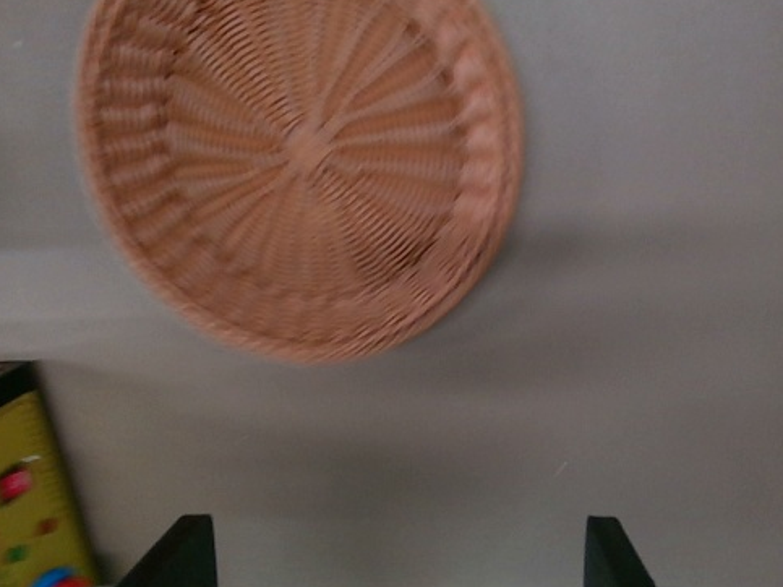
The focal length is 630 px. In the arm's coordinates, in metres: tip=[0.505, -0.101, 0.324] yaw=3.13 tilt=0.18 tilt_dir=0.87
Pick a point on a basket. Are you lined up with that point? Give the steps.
Basket: pixel (297, 98)
Going straight down, the gripper lands at: (478, 278)
Gap right in the picture ≈ -0.128 m
Gap up in the picture ≈ 0.120 m
Picture right, in the arm's axes = (cos(yaw), sin(yaw)) = (cos(3.13), sin(3.13)) = (-1.000, 0.012)
Picture up, in the arm's axes = (-sin(yaw), cos(yaw)) = (-0.012, -1.000)
Move = gap right × picture right + gap up × picture up = -0.128 × (-1.000, 0.012) + 0.120 × (-0.012, -1.000) = (0.127, -0.122) m
New position = tip + move = (0.505, -0.101) + (0.127, -0.122) = (0.632, -0.223) m
Length of the move = √(0.127² + (-0.122)²) = 0.176 m
Lined up (within 0.02 m)? 0.176 ≥ 0.02, so no
